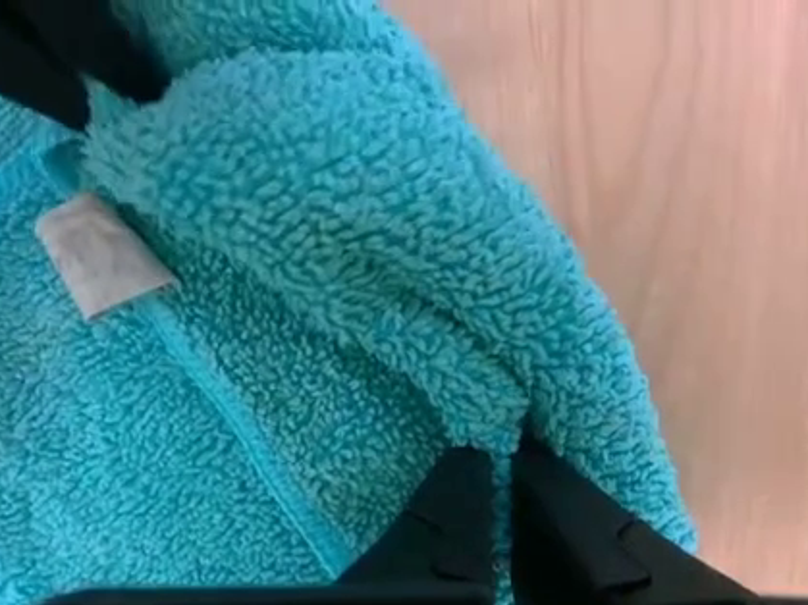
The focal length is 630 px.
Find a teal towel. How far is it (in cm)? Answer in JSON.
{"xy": [188, 442], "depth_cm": 11.7}
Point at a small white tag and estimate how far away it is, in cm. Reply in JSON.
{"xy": [110, 270], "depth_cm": 10.9}
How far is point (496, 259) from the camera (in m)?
0.096
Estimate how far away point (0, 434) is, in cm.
12.2
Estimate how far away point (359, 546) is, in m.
0.113
